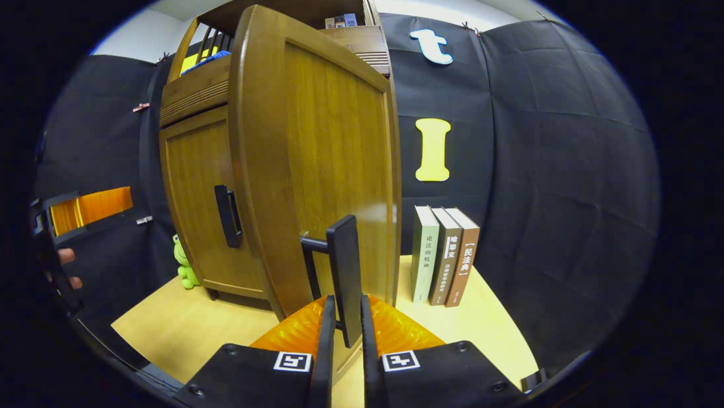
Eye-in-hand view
Input: Measure the spot at pixel (469,78) to the spot at pixel (472,149), straight line. (in m)
Output: 0.410
Input: Range to the spot at pixel (448,322)? (in m)
Output: 0.439
Input: What's the depth to the spot at pixel (472,149)? (in m)
Output: 0.868
